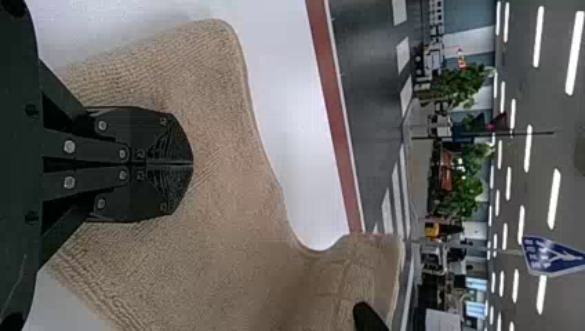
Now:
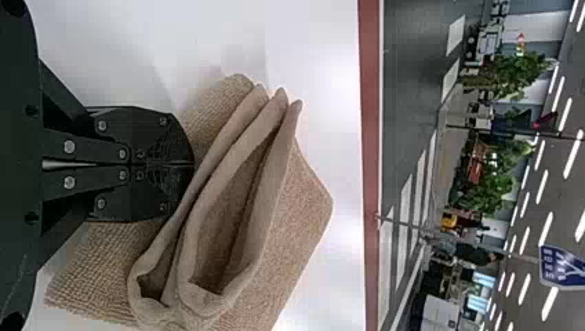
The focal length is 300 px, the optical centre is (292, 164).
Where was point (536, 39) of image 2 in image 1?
[472, 52]
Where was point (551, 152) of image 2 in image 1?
[509, 150]
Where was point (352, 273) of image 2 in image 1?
hidden
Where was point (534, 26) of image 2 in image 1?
[469, 41]
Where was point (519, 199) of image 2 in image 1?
[491, 198]
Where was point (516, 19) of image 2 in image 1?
[452, 37]
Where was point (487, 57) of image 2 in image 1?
[435, 72]
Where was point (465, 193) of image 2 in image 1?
[442, 201]
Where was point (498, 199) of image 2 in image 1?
[473, 201]
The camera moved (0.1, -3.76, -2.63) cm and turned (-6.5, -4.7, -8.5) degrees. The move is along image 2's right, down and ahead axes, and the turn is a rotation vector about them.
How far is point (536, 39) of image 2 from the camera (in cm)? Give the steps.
In image 1: (472, 52)
Lens distortion: small
With the camera's turn undone = (472, 52) rotated by (6.5, 4.7, 8.5) degrees = (536, 37)
Shift in y = 37 − 39 = -2 px, too small to triangulate
Estimated depth ≈ 646.3 cm
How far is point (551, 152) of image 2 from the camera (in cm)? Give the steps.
In image 1: (509, 150)
Lens distortion: small
With the camera's turn undone = (509, 150) rotated by (6.5, 4.7, 8.5) degrees = (553, 150)
Shift in x = 553 − 551 = 2 px, too small to triangulate
Estimated depth ≈ 691.5 cm
